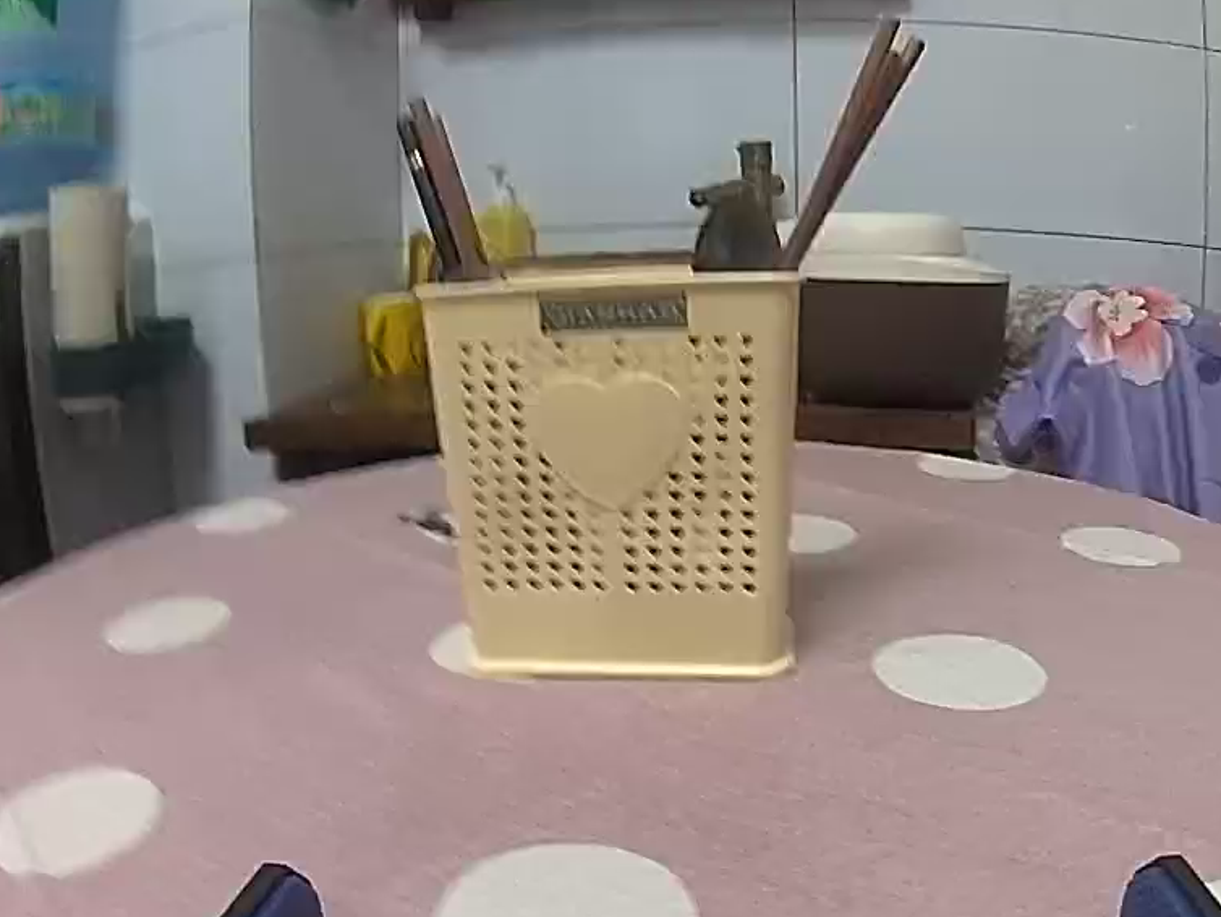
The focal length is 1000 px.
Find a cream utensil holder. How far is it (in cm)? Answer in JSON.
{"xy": [617, 412], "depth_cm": 35.1}
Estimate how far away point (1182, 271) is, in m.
1.266
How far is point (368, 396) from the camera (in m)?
1.121
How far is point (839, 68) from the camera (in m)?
1.237
